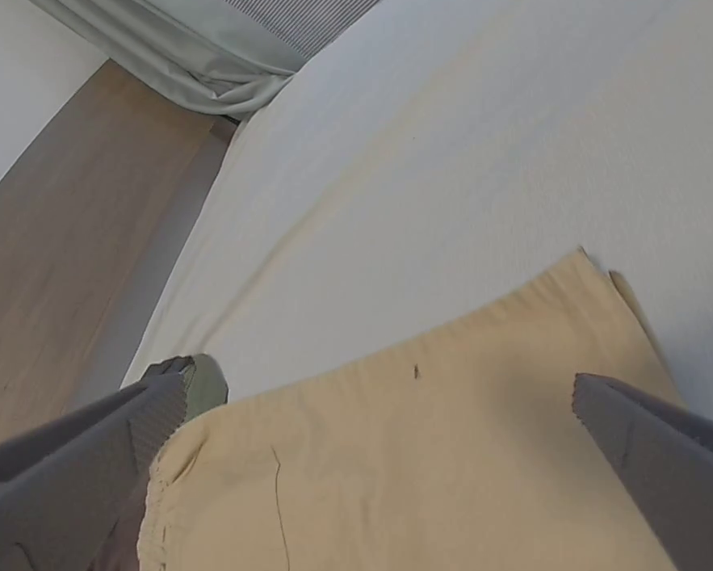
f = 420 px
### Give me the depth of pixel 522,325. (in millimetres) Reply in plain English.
Relative to the camera, pixel 522,325 sits at a depth of 228 millimeters.

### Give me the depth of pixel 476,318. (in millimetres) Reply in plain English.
Relative to the camera, pixel 476,318 sits at a depth of 258 millimeters.

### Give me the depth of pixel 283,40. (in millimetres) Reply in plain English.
Relative to the camera, pixel 283,40 sits at a depth of 1065 millimeters.

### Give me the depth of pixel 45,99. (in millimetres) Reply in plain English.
Relative to the camera, pixel 45,99 sits at a depth of 927 millimeters.

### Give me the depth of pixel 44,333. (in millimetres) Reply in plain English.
Relative to the camera, pixel 44,333 sits at a depth of 831 millimeters.

